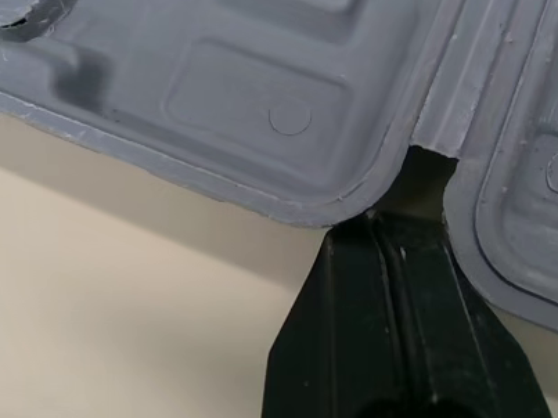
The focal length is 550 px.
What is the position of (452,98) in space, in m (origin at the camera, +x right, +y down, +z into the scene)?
(0.027, -0.017, 0.081)

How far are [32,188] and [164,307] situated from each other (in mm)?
35

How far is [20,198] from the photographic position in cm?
11.0

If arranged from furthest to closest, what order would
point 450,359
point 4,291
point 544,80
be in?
point 4,291 → point 544,80 → point 450,359

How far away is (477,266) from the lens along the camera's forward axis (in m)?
0.076

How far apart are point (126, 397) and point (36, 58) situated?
2.59 inches

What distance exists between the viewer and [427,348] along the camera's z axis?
59mm

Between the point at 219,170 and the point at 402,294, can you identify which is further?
the point at 219,170

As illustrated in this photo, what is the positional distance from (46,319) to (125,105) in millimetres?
44

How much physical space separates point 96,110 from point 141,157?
1.8cm

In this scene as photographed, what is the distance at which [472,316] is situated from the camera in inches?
2.52

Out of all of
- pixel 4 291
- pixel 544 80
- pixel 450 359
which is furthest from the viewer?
pixel 4 291

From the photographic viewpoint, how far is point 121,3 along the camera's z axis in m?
0.108

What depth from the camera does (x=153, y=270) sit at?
105 millimetres

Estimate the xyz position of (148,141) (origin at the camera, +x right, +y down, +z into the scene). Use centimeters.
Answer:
(-2.3, -1.2, 9.9)

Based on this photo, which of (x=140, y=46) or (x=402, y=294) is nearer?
(x=402, y=294)

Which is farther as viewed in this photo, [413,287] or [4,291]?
[4,291]

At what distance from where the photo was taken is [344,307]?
0.065 metres

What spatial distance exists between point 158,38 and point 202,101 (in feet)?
0.054

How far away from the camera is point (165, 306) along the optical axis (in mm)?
105

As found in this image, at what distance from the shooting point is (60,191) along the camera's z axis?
10.9 cm

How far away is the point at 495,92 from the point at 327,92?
30 mm

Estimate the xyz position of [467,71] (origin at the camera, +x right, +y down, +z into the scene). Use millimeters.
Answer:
(29, -21, 81)
